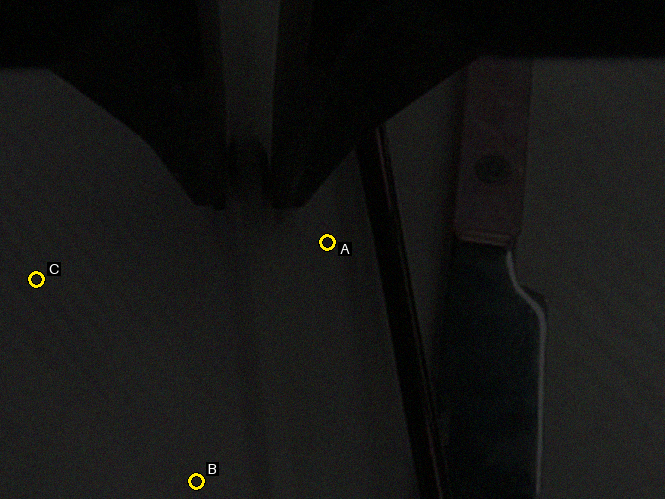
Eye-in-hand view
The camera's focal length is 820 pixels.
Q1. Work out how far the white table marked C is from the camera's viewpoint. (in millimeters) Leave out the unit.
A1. 143

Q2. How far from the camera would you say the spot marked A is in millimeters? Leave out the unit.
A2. 148

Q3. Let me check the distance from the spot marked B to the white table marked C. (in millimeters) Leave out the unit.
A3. 47

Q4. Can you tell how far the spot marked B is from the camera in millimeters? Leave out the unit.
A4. 131

